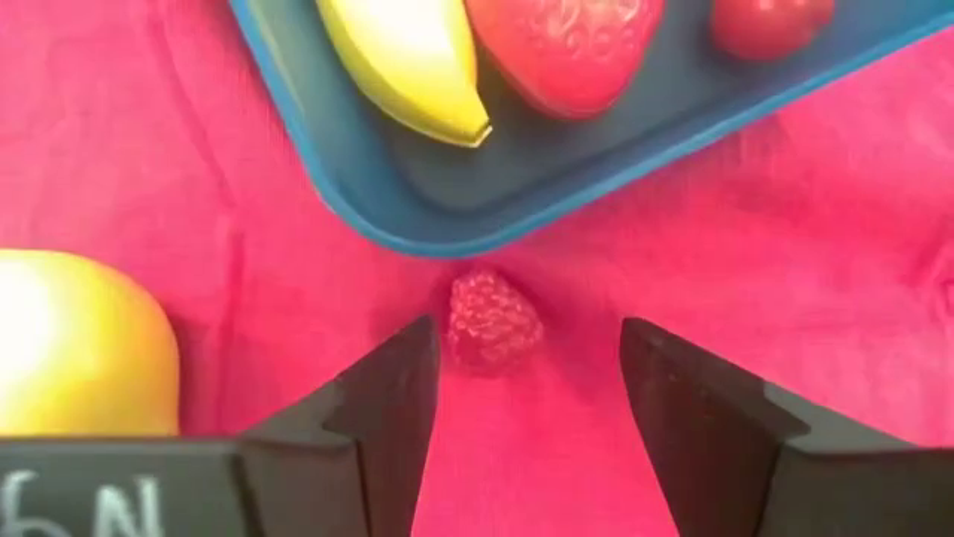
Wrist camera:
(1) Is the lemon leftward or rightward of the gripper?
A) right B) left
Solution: B) left
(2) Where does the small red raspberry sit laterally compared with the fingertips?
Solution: Left 0.6 cm.
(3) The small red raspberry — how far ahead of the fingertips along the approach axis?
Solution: 2.1 cm.
